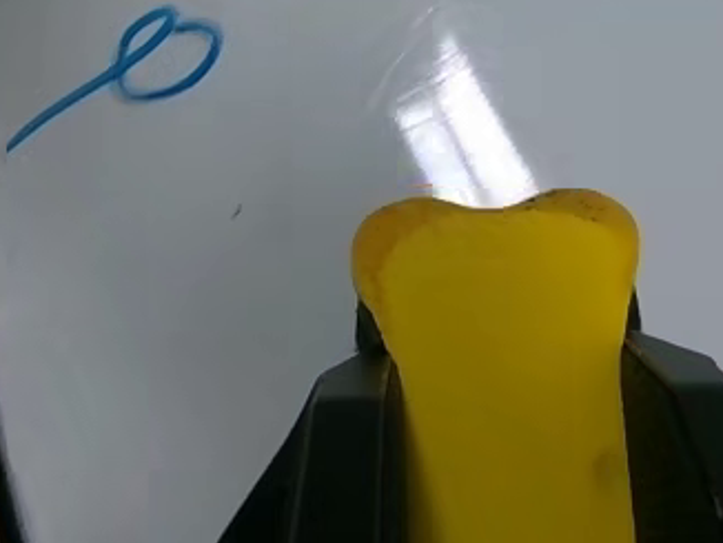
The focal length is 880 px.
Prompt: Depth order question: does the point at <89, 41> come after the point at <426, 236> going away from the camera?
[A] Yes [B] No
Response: [A] Yes

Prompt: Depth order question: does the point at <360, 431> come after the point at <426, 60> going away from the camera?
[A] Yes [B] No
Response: [B] No

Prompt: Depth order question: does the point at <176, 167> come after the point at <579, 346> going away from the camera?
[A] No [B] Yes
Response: [B] Yes

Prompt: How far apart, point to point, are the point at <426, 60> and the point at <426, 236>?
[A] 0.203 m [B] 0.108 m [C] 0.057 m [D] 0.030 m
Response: [B] 0.108 m

